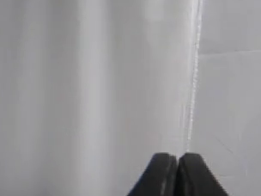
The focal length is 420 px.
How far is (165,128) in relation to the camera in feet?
2.81

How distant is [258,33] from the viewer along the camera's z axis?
764 mm

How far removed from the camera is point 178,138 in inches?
33.29

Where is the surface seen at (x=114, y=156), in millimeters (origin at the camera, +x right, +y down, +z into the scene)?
(-33, 124, 915)

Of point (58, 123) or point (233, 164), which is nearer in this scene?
point (233, 164)

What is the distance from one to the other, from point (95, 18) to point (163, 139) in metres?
0.29

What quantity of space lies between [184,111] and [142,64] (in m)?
0.13

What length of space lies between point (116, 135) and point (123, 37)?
0.21 meters

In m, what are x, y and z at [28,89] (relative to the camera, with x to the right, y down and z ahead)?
(-0.233, -0.021, 1.004)

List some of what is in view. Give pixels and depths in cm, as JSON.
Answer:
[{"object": "white curtain", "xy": [43, 53], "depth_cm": 97.9}]

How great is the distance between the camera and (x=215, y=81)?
806mm

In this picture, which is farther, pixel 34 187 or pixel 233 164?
pixel 34 187

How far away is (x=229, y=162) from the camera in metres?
0.80

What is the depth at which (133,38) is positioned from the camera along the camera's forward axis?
874 millimetres

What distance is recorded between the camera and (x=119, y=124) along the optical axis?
2.970 feet

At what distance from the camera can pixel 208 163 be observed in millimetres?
821

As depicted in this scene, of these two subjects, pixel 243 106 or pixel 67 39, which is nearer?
pixel 243 106

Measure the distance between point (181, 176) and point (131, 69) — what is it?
0.79m
